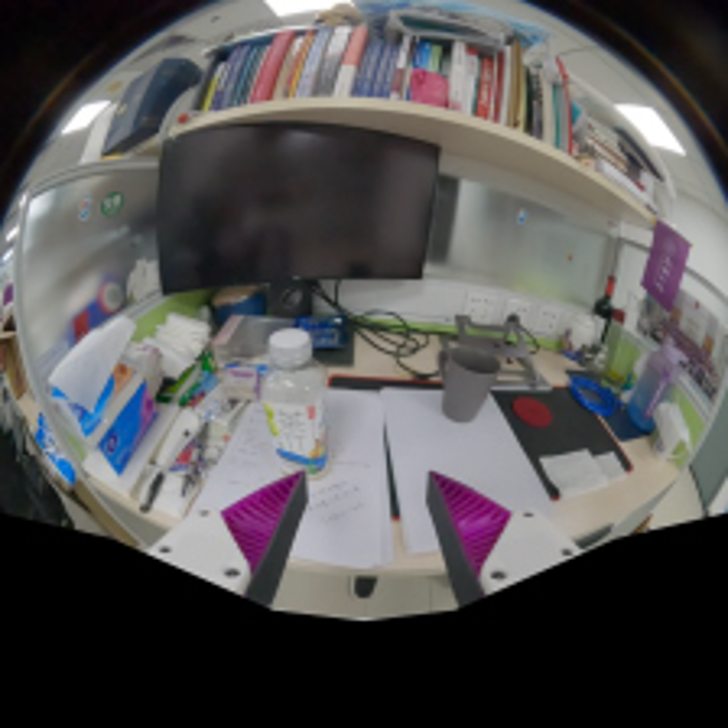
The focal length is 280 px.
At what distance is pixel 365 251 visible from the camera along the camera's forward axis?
1.761ft

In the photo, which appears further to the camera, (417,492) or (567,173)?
(567,173)

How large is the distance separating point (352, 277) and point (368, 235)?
0.093 meters

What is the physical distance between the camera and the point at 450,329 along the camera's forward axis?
28.18 inches

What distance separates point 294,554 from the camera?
0.232 meters

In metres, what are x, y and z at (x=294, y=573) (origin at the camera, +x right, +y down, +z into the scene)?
(-0.287, 0.845, 0.870)

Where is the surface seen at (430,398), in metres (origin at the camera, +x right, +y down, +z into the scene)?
(0.112, 0.062, 0.480)

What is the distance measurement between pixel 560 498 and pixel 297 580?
1024mm

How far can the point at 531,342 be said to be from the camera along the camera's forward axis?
2.367ft

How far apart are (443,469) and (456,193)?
0.597 m

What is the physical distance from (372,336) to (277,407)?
1.517 feet

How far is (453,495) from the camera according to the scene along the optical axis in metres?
0.118

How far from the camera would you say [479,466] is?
35.2 centimetres

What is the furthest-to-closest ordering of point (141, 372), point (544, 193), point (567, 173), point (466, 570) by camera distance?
point (544, 193), point (567, 173), point (141, 372), point (466, 570)

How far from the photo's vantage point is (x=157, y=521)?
224mm

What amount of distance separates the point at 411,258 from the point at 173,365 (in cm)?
50.5

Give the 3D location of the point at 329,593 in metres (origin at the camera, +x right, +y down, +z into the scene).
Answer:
(-0.139, 0.891, 0.811)

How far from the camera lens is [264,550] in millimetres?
76

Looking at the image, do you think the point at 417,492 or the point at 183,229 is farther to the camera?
the point at 183,229

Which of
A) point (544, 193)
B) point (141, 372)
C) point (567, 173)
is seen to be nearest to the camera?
point (141, 372)

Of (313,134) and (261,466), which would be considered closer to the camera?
(261,466)

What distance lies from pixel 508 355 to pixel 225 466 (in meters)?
0.582

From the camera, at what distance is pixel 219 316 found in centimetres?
59.1
